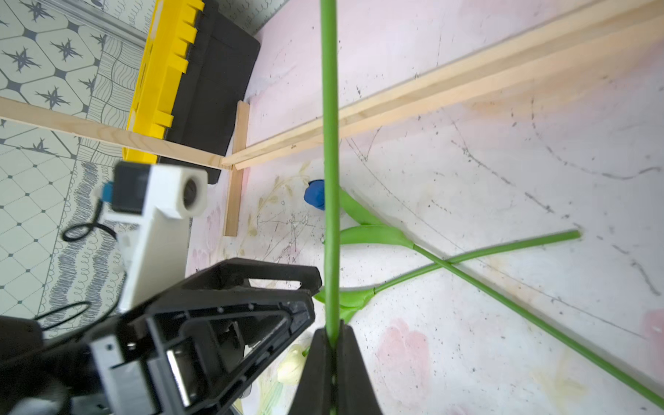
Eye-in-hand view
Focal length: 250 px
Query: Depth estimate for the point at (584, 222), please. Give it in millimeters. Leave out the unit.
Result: 163
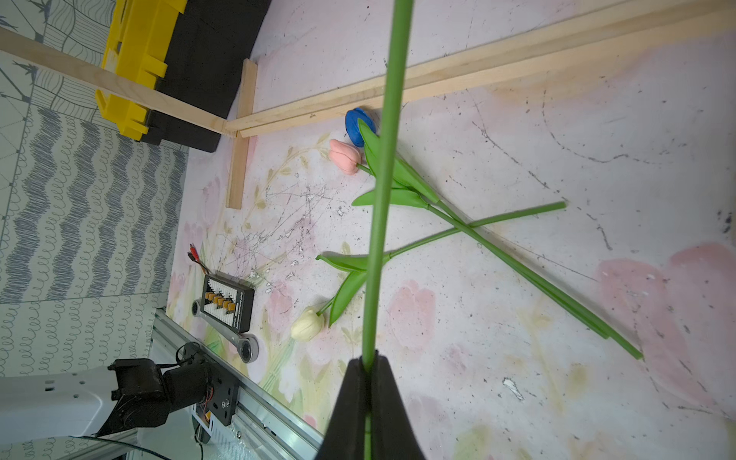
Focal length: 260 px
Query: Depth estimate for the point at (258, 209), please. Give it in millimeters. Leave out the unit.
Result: 457
